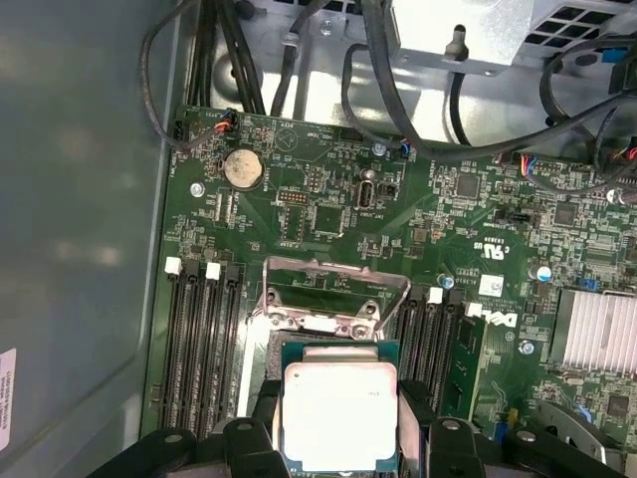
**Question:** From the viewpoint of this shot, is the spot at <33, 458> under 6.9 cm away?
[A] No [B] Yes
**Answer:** A

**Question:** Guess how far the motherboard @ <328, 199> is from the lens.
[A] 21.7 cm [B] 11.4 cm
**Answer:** A

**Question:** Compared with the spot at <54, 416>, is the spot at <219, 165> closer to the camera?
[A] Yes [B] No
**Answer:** B

